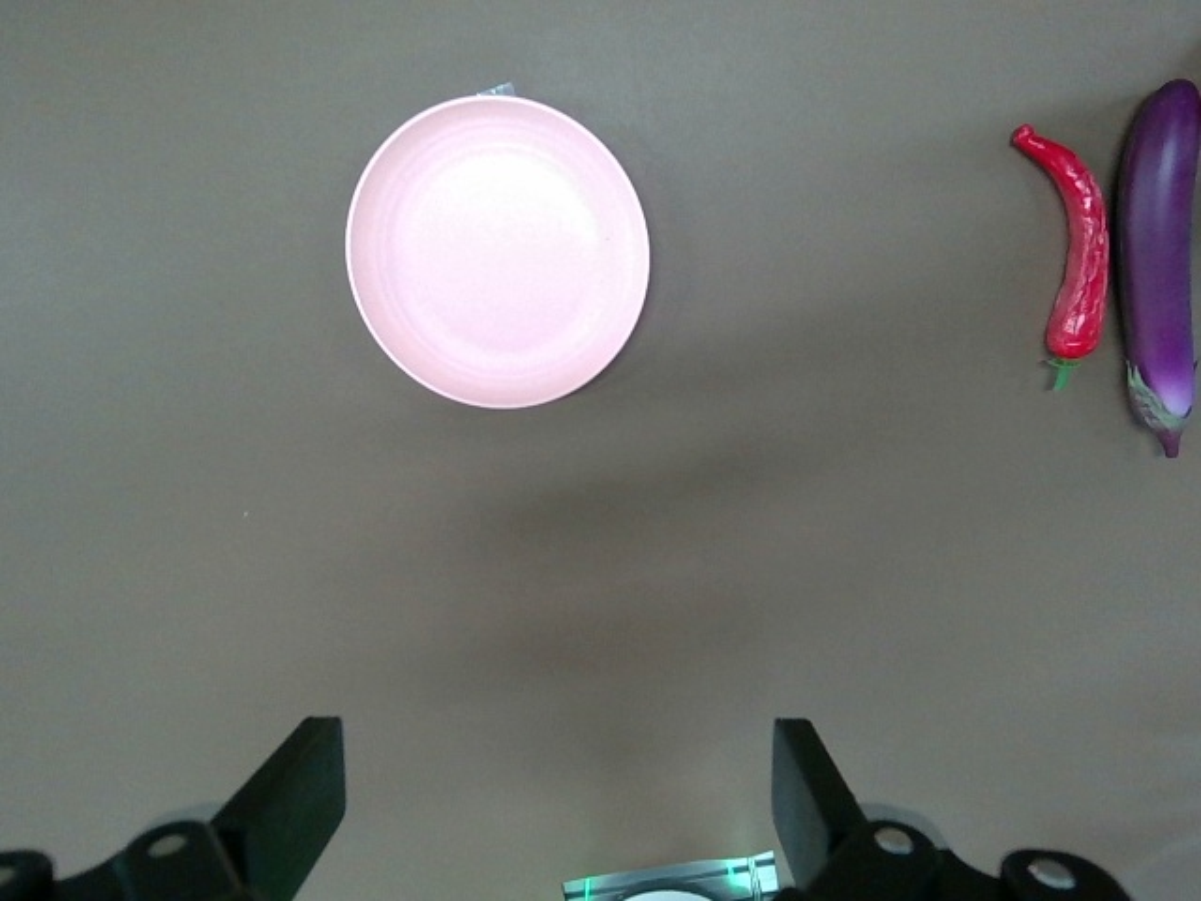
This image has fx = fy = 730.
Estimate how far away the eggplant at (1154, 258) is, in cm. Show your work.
True size ≈ 22.4 cm
Edge pixels: (1151, 430), (1158, 88)
Size in the image = √((1158 - 1151)² + (430 - 88)²) = 342 px
Depth = focal length · true size / size in the image = 730 · 22.4 / 342 = 47.8 cm
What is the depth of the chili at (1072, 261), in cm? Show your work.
True size ≈ 14.2 cm
Edge pixels: (1053, 140), (1087, 354)
Size in the image = √((1087 - 1053)² + (354 - 140)²) = 217 px
Depth = focal length · true size / size in the image = 730 · 14.2 / 217 = 47.8 cm
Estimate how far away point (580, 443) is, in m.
0.535
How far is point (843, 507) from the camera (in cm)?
55.0
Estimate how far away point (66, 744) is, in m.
0.614
